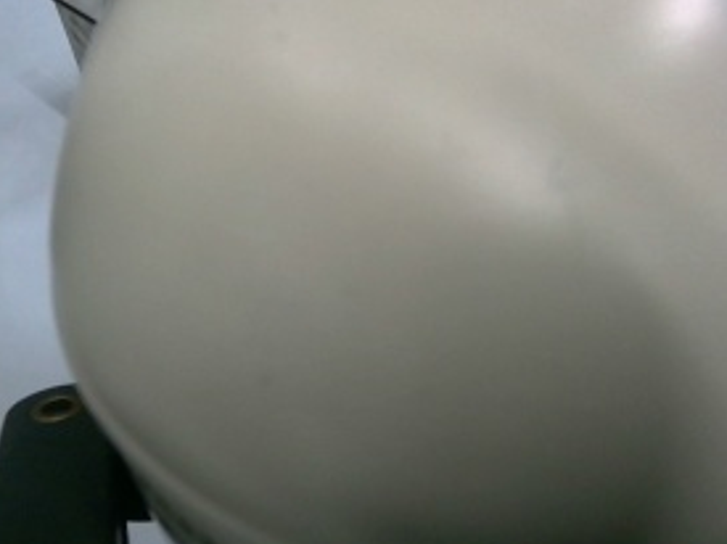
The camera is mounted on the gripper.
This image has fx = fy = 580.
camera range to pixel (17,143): 347 millimeters
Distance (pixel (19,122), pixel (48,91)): 35 millimeters
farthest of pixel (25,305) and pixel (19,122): Pixel (19,122)
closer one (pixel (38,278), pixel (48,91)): Pixel (38,278)
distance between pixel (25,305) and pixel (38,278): 17 millimeters
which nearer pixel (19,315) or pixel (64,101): Pixel (19,315)
